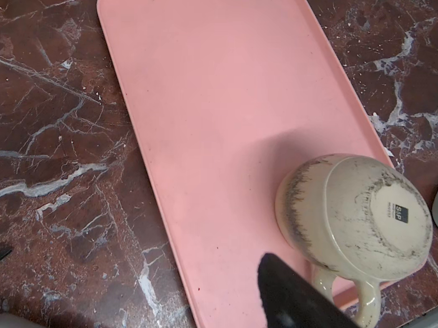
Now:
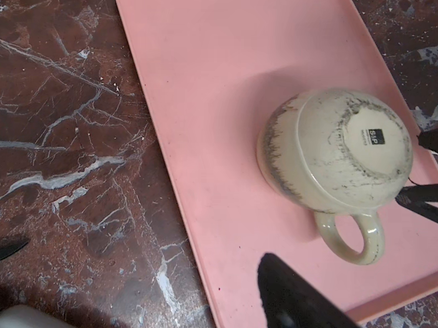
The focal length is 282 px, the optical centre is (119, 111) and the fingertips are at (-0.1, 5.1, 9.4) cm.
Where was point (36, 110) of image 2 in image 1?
[20, 119]
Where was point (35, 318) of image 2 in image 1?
[19, 326]
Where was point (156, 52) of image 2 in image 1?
[137, 62]
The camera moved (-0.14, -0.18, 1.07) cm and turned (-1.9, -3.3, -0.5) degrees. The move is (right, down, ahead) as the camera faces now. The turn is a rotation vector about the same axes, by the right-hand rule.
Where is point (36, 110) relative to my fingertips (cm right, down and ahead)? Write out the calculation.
Match in image 1: (20, 119)
Lens distortion: small
With the camera's turn undone = (20, 119) rotated by (1.9, 3.3, 0.5) degrees = (38, 109)
Disparity in x = 38 - 36 = 2 px, too small to triangulate
Depth by eye ~ 29.0 cm
Right of the camera = (x - centre x) * depth / focal length = (36 - 119) * 29.0 / 282 = -8.5 cm
Down from the camera = (y - centre y) * depth / focal length = (110 - 111) * 29.0 / 282 = -0.1 cm
Offset = (right, down, depth) - fingertips = (-8.5, -0.1, 29.0) - (-0.1, 5.1, 9.4) = (-8.4, -5.2, 19.6) cm
Between the fingers? no
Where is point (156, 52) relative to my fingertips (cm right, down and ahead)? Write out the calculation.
Match in image 1: (137, 62)
Lens distortion: small
With the camera's turn undone = (137, 62) rotated by (1.9, 3.3, 0.5) degrees = (154, 52)
Disparity in x = 154 - 156 = -2 px, too small to triangulate
Depth by eye ~ 31.1 cm
Right of the camera ~ 4.1 cm
Down from the camera ~ -6.1 cm
Offset = (right, down, depth) - fingertips = (4.1, -6.1, 31.1) - (-0.1, 5.1, 9.4) = (4.2, -11.2, 21.7) cm
Between the fingers? no
